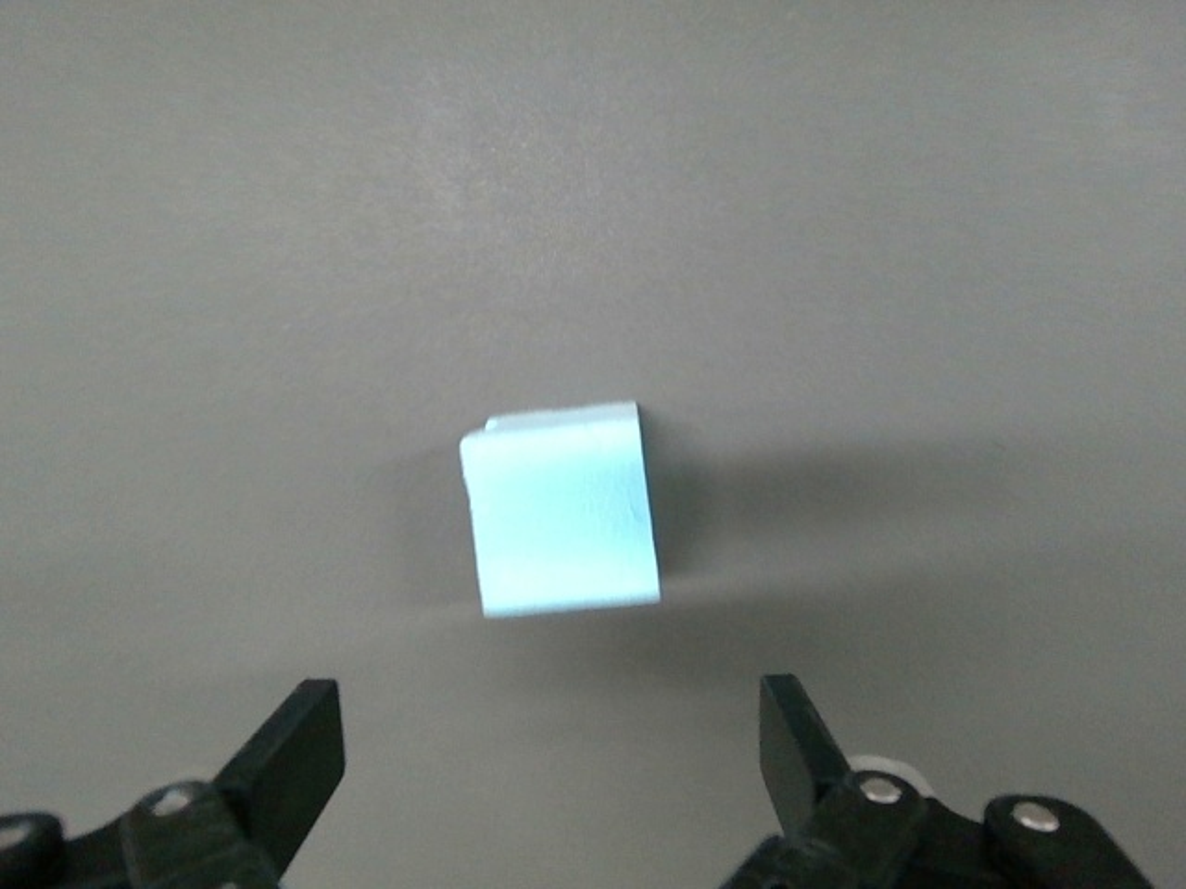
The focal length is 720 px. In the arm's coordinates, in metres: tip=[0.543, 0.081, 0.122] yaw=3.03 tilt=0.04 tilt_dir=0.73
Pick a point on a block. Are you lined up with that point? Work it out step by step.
Block: at (553, 476)
Where the gripper would land: (582, 568)
Gap right in the picture ~ -0.004 m
Gap up in the picture ~ 0.048 m
Picture right, in the arm's axes = (cos(yaw), sin(yaw)) = (cos(3.03), sin(3.03)) = (-0.994, 0.111)
Picture up, in the arm's axes = (-sin(yaw), cos(yaw)) = (-0.111, -0.994)
Move = gap right * picture right + gap up * picture up = -0.004 * (-0.994, 0.111) + 0.048 * (-0.111, -0.994) = (-0.001, -0.048) m
Target = tip + move = (0.543, 0.081) + (-0.001, -0.048) = (0.542, 0.033) m
Length of the move = sqrt((-0.001)**2 + (-0.048)**2) = 0.048 m
Lined up (within 0.02 m)? 0.048 >= 0.02, so no
